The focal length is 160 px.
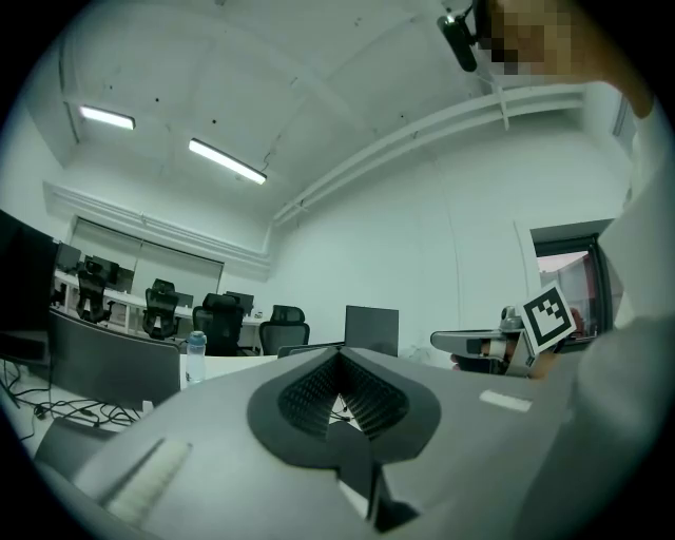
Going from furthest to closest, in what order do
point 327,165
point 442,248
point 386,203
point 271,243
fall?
point 271,243
point 327,165
point 386,203
point 442,248

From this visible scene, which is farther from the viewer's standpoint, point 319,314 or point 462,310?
point 319,314

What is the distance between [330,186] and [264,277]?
263.6 cm

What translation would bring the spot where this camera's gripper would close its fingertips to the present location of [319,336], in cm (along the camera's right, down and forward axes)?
(-23.1, 84.7, 187.3)

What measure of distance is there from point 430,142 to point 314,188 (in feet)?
5.57

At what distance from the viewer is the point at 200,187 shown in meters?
2.54

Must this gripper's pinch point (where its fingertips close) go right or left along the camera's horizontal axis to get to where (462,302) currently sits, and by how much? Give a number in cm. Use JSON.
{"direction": "right", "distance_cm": 95.0}

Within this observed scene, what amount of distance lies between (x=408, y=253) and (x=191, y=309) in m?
3.66

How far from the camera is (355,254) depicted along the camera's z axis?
1.91m

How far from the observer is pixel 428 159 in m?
1.47

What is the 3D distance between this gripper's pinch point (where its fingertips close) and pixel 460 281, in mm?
1347

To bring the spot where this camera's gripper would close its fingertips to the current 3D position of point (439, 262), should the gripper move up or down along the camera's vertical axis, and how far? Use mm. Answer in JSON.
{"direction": "up", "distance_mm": 109}

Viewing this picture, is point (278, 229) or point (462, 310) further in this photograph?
point (278, 229)

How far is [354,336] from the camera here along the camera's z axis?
71.1cm

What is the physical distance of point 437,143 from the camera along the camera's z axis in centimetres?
142.6

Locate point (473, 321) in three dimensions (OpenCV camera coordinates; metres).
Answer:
(0.995, 0.383, 0.912)

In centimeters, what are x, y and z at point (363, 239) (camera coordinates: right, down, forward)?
(33.1, -34.8, 188.7)

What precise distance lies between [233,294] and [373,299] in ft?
9.32

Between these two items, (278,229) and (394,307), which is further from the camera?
(278,229)

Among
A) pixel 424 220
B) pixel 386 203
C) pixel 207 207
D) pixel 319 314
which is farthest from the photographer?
pixel 207 207

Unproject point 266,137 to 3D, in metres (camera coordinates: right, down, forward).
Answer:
(-1.070, -2.018, 1.914)

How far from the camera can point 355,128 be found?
1.67 m

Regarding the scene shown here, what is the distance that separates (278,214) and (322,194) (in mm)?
1174

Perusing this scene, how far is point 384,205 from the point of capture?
1790 mm

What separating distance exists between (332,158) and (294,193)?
42.35 inches

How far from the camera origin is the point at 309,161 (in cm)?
238.4

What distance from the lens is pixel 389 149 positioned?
1.63 metres
